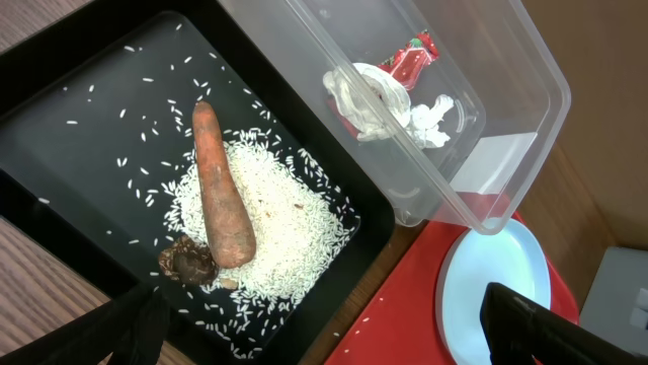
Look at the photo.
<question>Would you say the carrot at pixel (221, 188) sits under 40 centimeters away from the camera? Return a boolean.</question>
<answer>true</answer>
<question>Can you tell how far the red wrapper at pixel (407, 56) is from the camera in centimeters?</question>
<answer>Maybe 31.8 centimeters.</answer>
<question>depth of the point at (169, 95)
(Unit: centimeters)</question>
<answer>24.9 centimeters.</answer>
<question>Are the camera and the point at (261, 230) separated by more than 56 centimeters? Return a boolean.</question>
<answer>false</answer>
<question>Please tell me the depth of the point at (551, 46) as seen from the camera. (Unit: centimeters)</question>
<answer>Maybe 38.8 centimeters.</answer>
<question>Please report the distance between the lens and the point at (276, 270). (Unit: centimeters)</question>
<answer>The depth is 27.7 centimeters.</answer>
